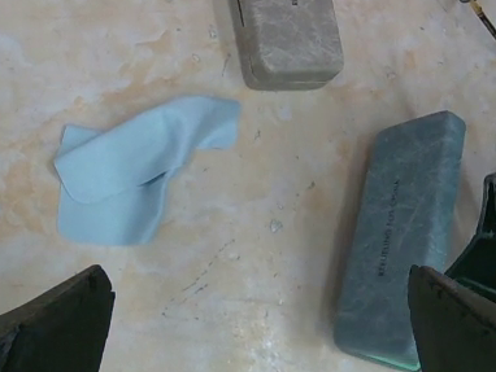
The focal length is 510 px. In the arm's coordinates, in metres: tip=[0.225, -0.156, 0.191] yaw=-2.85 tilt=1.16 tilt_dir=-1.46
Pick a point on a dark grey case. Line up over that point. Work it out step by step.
Dark grey case: at (410, 188)
Going straight down, the gripper lands at: (153, 314)
Error right in the image ~ 0.154 m
Error up in the image ~ 0.082 m
Image right, in the arm's axes = (cos(yaw), sin(yaw)) = (cos(-2.85), sin(-2.85)) = (-0.958, -0.287)
Image up, in the arm's axes = (-sin(yaw), cos(yaw)) = (0.287, -0.958)
Move = error right * image right + error up * image up = 0.154 * (-0.958, -0.287) + 0.082 * (0.287, -0.958) = (-0.124, -0.123) m
Target = tip + move = (0.225, -0.156) + (-0.124, -0.123) = (0.101, -0.279) m
Distance to move = sqrt((-0.124)**2 + (-0.123)**2) = 0.175 m
Lined up to begin with (within 0.02 m)? 0.175 >= 0.02, so no
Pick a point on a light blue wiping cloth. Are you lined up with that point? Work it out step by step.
Light blue wiping cloth: at (116, 171)
Going straight down, the gripper lands at: (153, 314)
Error right in the image ~ -0.030 m
Error up in the image ~ 0.084 m
Image right, in the arm's axes = (cos(yaw), sin(yaw)) = (cos(-2.85), sin(-2.85)) = (-0.958, -0.287)
Image up, in the arm's axes = (-sin(yaw), cos(yaw)) = (0.287, -0.958)
Move = error right * image right + error up * image up = -0.030 * (-0.958, -0.287) + 0.084 * (0.287, -0.958) = (0.053, -0.072) m
Target = tip + move = (0.225, -0.156) + (0.053, -0.072) = (0.278, -0.228) m
Distance to move = sqrt(0.053**2 + (-0.072)**2) = 0.089 m
Lined up (within 0.02 m)? 0.089 >= 0.02, so no
